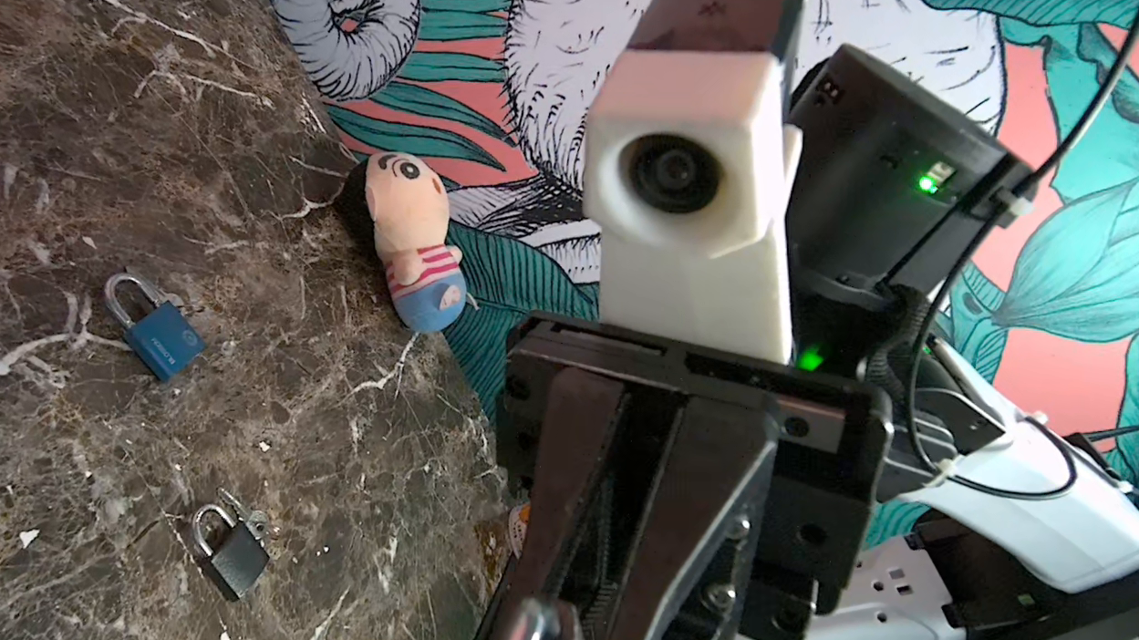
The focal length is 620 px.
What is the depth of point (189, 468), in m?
0.362
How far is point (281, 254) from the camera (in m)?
0.516
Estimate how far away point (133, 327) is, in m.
0.355
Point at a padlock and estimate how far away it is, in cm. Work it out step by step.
Position in the image: (165, 343)
Opposite edges: (111, 276), (186, 366)
Apparent size = √((186 − 111)² + (366 − 276)²) = 117 px
Physical size ≈ 6.6 cm
Distance from the camera = focal length × physical size ÷ apparent size = 620 × 6.6 ÷ 117 = 35.0 cm
